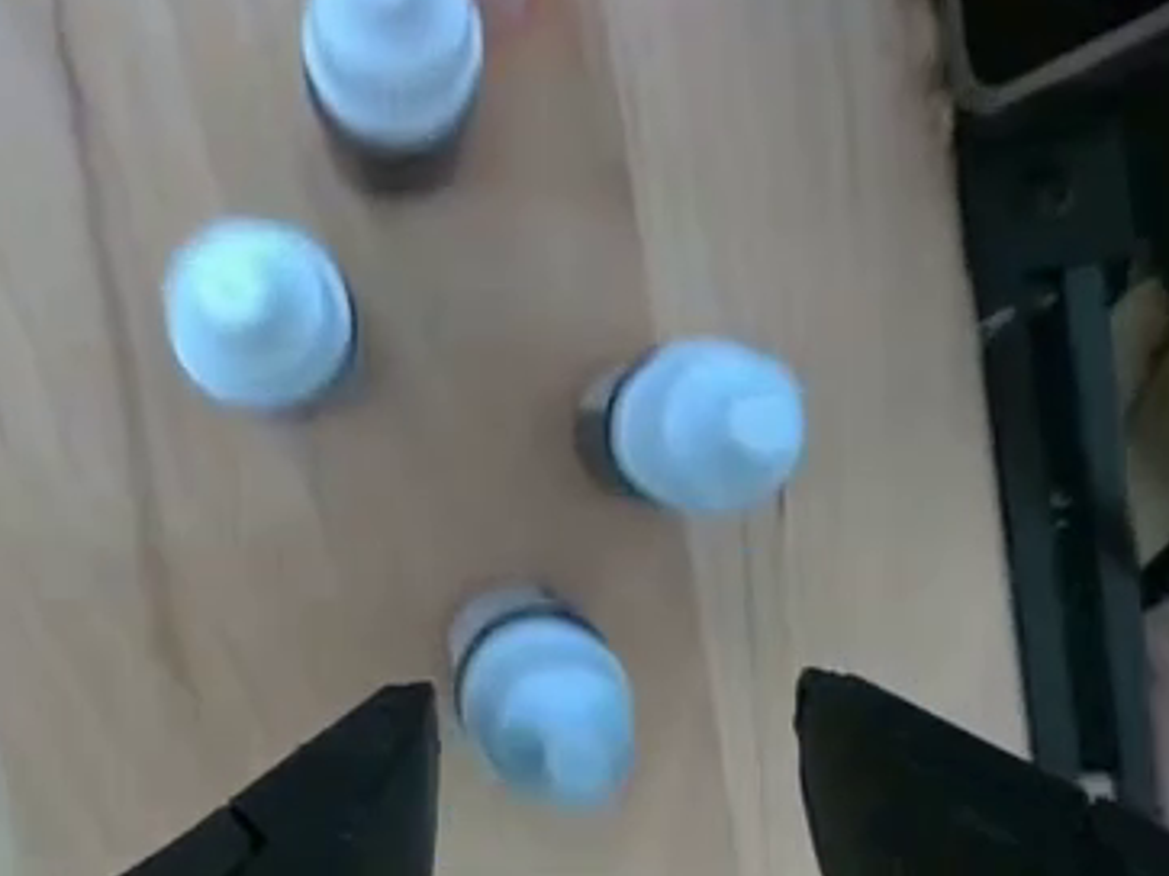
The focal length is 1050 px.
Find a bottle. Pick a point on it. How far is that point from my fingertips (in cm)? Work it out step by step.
Where the fingertips would meet: at (610, 703), depth ≈ 11.0 cm
Bottle: at (394, 30), depth ≈ 9.2 cm
Ahead = object depth − fingertip depth = 9.2 − 11.0 = -1.8 cm
Right of the fingertips ≈ -2.1 cm
Down from the fingertips ≈ -6.2 cm
Straight-line distance = √(ahead² + right² + down²) = √((-1.8)² + (-2.1)² + (-6.2)²) = 6.8 cm
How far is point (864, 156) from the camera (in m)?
0.139
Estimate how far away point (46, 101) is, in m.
0.128
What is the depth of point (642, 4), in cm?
13.5
